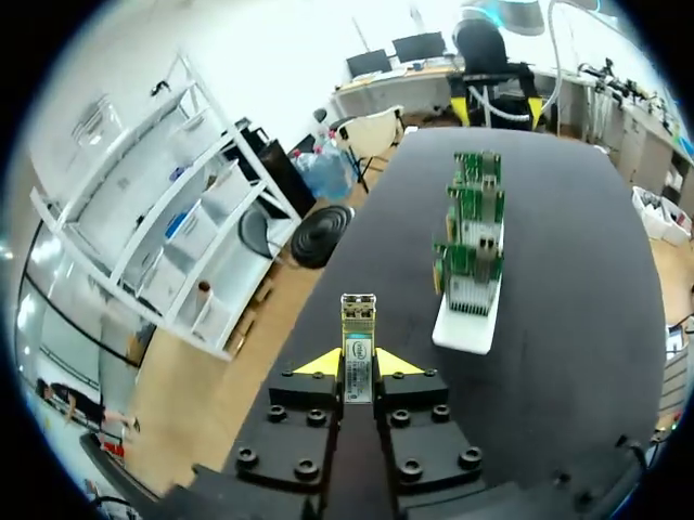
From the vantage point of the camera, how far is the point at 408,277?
0.350 metres

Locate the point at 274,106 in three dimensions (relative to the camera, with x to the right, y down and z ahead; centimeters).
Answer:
(-82.6, -158.3, 176.9)

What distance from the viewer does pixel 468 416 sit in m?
0.202

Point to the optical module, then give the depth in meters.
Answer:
[358,339], 0.101 meters

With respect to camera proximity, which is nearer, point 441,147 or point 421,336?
point 421,336

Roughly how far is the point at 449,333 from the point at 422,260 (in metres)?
0.132

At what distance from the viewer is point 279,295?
1512 mm

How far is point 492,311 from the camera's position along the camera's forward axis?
0.261 m

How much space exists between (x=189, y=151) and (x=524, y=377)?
155.1cm

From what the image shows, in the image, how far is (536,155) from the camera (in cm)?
39.2

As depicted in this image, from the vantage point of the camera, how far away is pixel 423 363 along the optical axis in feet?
0.870

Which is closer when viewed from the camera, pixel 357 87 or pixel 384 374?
pixel 384 374

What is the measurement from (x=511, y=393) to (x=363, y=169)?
1.981 meters

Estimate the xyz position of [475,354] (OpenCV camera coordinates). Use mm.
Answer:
(149, 114, 244)

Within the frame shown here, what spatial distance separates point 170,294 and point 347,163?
165.0 cm

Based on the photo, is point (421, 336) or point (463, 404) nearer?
point (463, 404)

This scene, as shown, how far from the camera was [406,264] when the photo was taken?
0.367 metres

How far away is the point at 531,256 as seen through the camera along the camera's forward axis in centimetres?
28.2
